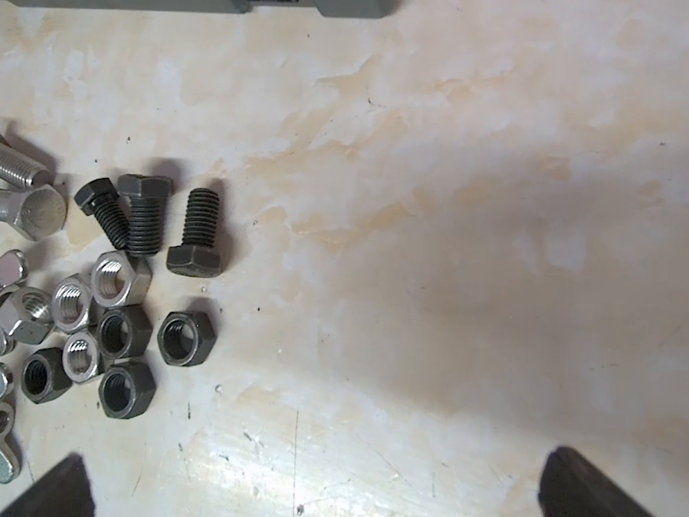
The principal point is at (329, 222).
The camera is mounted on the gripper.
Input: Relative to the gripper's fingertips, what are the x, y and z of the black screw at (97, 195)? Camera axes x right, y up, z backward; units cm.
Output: (-10.1, 5.8, -12.2)
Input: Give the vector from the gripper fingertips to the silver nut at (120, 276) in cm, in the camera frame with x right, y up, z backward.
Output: (-9.2, 2.2, -12.7)
